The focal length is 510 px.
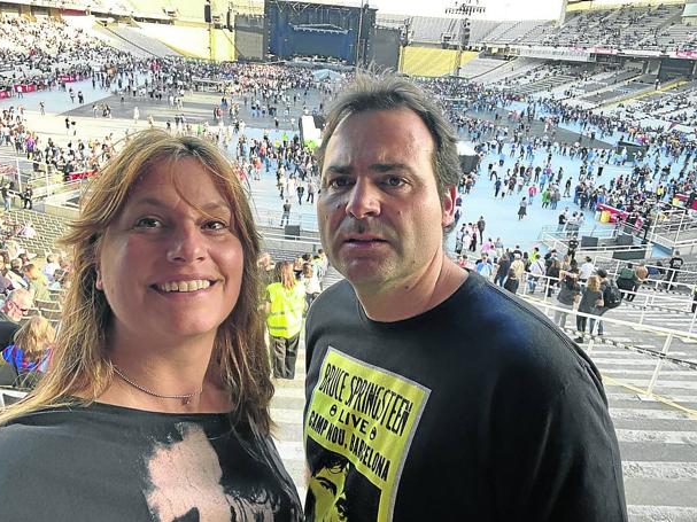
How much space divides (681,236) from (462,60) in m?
58.4

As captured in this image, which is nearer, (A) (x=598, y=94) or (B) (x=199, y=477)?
(B) (x=199, y=477)

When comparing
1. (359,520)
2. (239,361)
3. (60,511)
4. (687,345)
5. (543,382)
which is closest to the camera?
(60,511)

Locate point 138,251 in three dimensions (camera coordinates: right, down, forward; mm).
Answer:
(-560, -25, 1359)

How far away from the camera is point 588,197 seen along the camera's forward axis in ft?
69.6

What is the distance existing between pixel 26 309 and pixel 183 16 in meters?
76.4

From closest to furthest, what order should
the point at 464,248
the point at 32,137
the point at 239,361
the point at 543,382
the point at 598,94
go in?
the point at 543,382
the point at 239,361
the point at 464,248
the point at 32,137
the point at 598,94

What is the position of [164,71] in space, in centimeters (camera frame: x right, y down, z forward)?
(-1655, -1707, 4587)

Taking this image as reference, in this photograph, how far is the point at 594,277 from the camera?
24.4 ft

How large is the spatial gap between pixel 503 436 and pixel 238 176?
1.12 meters

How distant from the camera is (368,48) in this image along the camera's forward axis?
52.9 meters

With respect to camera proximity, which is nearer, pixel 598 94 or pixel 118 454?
pixel 118 454

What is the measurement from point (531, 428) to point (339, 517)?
71 centimetres

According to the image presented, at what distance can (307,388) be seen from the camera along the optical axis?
6.74ft

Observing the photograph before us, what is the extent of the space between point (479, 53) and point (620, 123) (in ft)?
131

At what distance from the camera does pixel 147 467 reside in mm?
1303

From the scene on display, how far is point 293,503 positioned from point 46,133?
27319 millimetres

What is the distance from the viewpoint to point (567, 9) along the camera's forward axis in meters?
74.8

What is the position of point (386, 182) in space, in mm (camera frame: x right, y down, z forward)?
(119, -244, 1583)

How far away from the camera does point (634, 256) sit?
1534 centimetres

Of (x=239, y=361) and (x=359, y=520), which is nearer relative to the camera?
(x=359, y=520)

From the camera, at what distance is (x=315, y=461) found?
1.81m

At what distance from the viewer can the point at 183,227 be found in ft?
4.60
